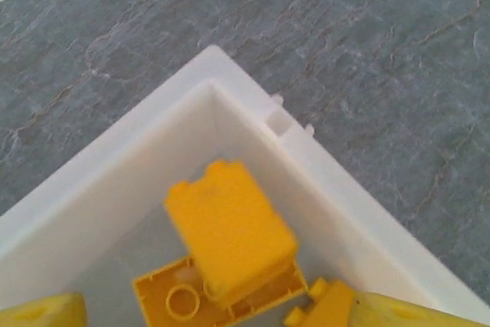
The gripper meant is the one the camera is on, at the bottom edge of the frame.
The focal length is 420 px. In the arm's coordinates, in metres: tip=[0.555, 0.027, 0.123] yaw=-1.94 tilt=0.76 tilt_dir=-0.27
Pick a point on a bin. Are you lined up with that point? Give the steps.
Bin: at (128, 156)
Where the gripper would land if it went straight down: (231, 304)
Error right in the picture ≈ -0.030 m
Error up in the picture ≈ 0.045 m
Picture right, in the arm's axes = (cos(yaw), sin(yaw)) = (cos(-1.94), sin(-1.94)) = (-0.361, -0.933)
Picture up, in the arm's axes = (-sin(yaw), cos(yaw)) = (0.933, -0.361)
Move = error right * picture right + error up * picture up = -0.030 * (-0.361, -0.933) + 0.045 * (0.933, -0.361) = (0.053, 0.012) m
Goal = tip + move = (0.555, 0.027) + (0.053, 0.012) = (0.608, 0.039) m
Distance to move = sqrt(0.053^2 + 0.012^2) = 0.054 m
Lined up (within 0.02 m)? 0.054 >= 0.02, so no
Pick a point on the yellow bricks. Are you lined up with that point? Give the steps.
Yellow bricks: at (229, 230)
Where the gripper would land if it went straight down: (231, 304)
Error right in the picture ≈ 0.000 m
Error up in the picture ≈ 0.023 m
Picture right, in the arm's axes = (cos(yaw), sin(yaw)) = (cos(-1.94), sin(-1.94)) = (-0.361, -0.933)
Picture up, in the arm's axes = (-sin(yaw), cos(yaw)) = (0.933, -0.361)
Move = error right * picture right + error up * picture up = 0.000 * (-0.361, -0.933) + 0.023 * (0.933, -0.361) = (0.021, -0.008) m
Goal = tip + move = (0.555, 0.027) + (0.021, -0.008) = (0.576, 0.019) m
Distance to move = sqrt(0.021^2 + (-0.008)^2) = 0.022 m
Lined up (within 0.02 m)? 0.022 >= 0.02, so no
